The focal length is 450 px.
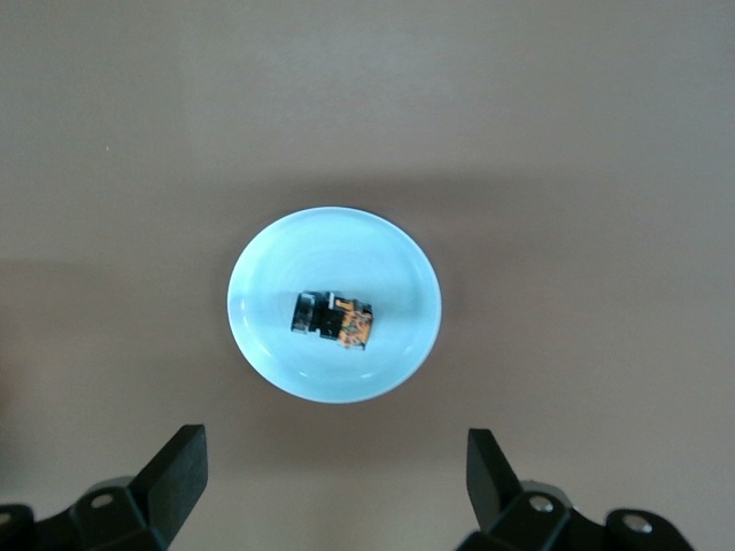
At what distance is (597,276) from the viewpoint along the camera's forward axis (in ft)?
1.298

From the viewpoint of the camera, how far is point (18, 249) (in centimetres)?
38.2

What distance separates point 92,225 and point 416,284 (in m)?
0.282

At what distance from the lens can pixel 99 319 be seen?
15.89 inches

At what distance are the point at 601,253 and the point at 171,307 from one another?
1.267 ft

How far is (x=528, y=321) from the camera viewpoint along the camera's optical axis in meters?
0.409

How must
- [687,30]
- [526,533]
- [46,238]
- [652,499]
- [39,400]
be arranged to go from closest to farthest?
[526,533]
[687,30]
[46,238]
[39,400]
[652,499]

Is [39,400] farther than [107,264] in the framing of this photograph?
Yes

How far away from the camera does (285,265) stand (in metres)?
0.387

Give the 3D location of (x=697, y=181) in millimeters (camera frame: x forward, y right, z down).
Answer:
(370, 275, -80)

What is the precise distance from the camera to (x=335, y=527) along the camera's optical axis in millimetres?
485

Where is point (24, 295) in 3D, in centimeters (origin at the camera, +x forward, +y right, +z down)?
(39.5, -31.0, 1.6)

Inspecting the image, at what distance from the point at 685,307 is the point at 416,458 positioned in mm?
295

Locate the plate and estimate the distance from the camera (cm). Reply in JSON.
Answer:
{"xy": [270, 270], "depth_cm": 38.7}

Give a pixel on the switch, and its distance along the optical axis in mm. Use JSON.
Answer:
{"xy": [334, 320], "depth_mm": 372}

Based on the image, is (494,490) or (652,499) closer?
(494,490)

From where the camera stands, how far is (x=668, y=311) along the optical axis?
407 mm

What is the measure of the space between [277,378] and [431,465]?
18.7cm

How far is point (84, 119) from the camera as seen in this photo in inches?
13.75
